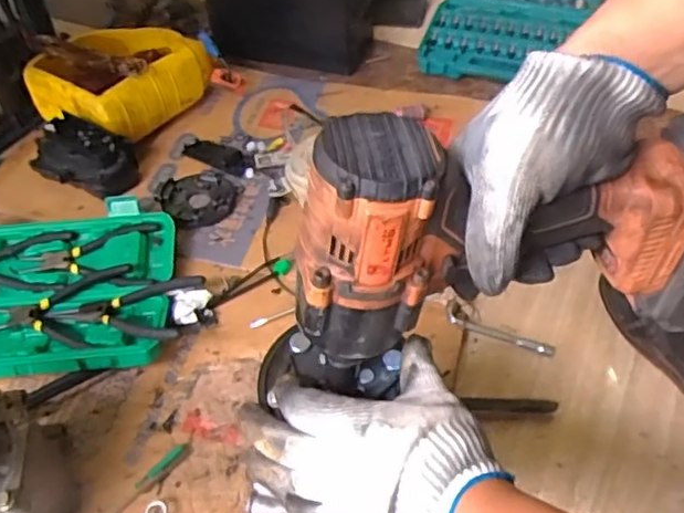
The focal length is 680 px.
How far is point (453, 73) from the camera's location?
103.0cm

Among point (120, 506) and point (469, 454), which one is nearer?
point (469, 454)

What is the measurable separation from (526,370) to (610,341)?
10.1 cm

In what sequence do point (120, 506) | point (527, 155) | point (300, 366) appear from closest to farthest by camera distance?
point (527, 155)
point (300, 366)
point (120, 506)

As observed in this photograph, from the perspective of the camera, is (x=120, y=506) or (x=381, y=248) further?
(x=120, y=506)

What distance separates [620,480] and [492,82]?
0.613 meters

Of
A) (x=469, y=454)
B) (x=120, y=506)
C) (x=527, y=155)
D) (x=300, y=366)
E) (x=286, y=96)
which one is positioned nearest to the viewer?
(x=527, y=155)

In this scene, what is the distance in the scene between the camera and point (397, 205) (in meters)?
0.324

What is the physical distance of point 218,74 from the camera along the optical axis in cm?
96.3

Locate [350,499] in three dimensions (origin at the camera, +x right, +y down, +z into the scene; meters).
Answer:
(0.005, 0.148, 0.417)

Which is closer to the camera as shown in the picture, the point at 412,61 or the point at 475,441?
the point at 475,441

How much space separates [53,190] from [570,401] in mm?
648

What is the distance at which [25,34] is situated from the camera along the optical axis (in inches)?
34.97

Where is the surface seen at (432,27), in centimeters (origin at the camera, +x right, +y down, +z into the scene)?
(14.6, -36.9, 109.5)

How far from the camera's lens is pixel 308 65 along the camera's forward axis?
1086 millimetres

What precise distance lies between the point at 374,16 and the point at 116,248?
61.6 cm

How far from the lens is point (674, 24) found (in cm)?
32.1

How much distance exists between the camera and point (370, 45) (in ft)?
3.696

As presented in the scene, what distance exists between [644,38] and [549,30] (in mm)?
822

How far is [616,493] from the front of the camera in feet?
2.052

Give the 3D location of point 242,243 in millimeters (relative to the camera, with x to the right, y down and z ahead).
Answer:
(-119, -15, 814)

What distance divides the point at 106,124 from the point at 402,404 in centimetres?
59.8

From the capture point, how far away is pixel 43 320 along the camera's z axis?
2.343 ft
